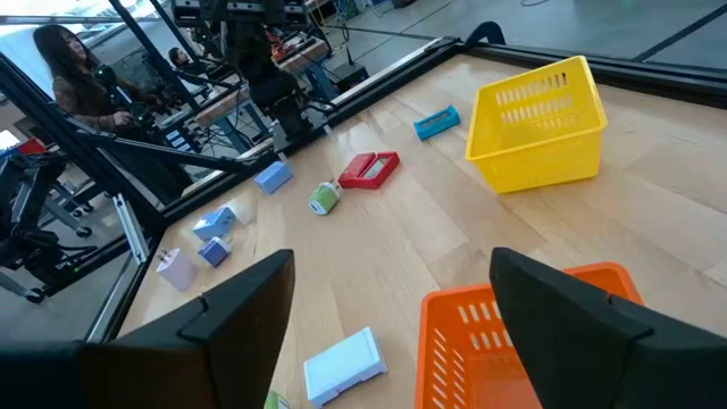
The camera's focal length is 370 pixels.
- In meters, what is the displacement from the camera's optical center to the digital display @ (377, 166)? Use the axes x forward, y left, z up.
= (0.507, -0.021, 0.049)
